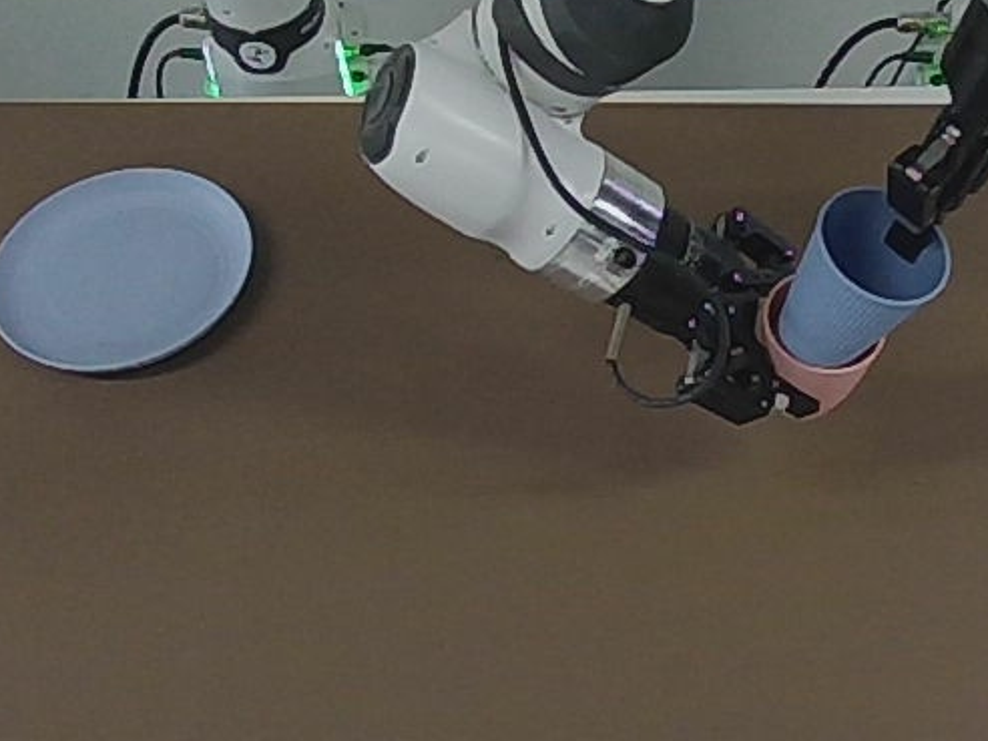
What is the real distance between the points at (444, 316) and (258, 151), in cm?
28.2
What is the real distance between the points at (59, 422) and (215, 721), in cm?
30.5
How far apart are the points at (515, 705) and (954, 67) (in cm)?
53.7
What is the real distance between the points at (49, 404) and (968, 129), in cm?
78.2
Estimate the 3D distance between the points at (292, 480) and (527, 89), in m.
0.437
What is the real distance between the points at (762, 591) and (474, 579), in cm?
22.0
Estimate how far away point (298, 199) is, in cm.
116.5
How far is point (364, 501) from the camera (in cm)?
97.9
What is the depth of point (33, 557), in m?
0.944
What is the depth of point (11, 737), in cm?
86.5
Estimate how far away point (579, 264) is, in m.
0.736
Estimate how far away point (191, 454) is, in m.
0.999
